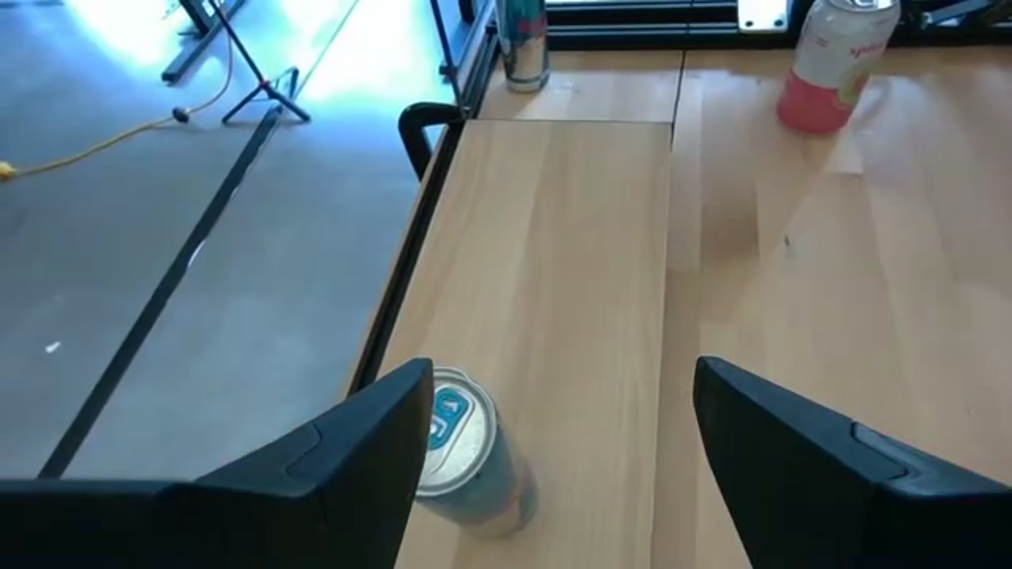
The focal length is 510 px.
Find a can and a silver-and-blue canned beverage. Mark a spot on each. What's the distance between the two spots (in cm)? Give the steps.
Can: at (848, 29), depth ≈ 40.4 cm
Silver-and-blue canned beverage: at (528, 45), depth ≈ 54.6 cm
Difference in the image plane ≈ 25.6 cm
Depth difference = 54.6 − 40.4 = 14.2 cm
Straight-line distance = √(difference in the image plane² + depth difference²) = √(25.6² + 14.2²) = 29.3 cm
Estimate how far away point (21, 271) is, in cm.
175.5
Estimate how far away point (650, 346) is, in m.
0.351
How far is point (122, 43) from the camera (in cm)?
257.7
